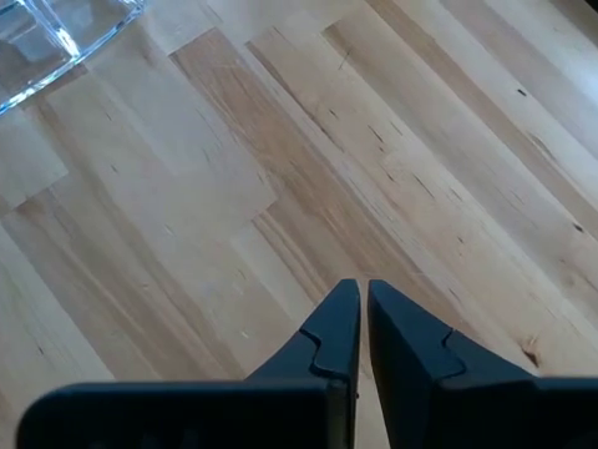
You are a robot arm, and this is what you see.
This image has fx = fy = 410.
Is point (488,64) located more distant from the camera compared to point (192,314)?
Yes
Judging from the image, how far is point (57,110) from point (99,262)?
9.7 cm
How far apart are point (192,314) and point (396,314) in real space, point to point?
16.5 cm
Depth reading at point (57,110)?
25.0 cm
In three-dimensional space, how far apart are point (6,167) and point (293,301)?
17.9 cm
What's the distance to point (99,262) from the camera position?
22.8 cm
What depth would a depth sensor at the camera report for point (6,167)?
24.0 cm
